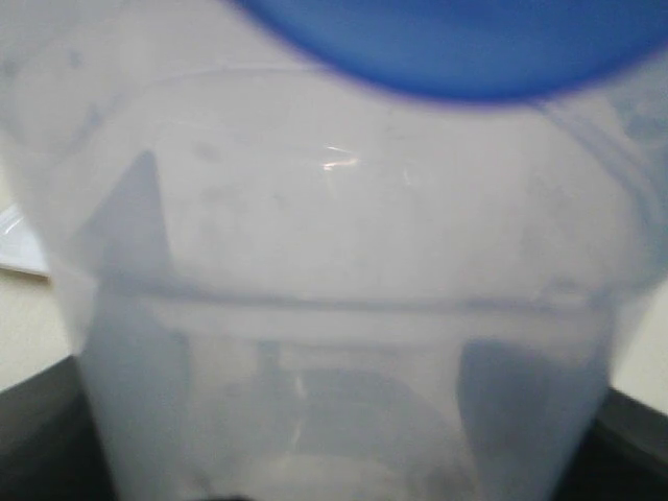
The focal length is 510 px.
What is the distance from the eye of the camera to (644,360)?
9.89 inches

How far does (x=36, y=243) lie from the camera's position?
0.291 m

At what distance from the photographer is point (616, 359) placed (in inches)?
9.86

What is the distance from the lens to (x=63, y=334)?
244 millimetres

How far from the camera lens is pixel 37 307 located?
0.257m

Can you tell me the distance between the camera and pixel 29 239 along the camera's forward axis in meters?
0.293

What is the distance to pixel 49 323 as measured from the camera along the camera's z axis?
24.8 cm

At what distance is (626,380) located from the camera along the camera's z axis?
0.239 meters

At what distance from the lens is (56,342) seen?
9.42 inches
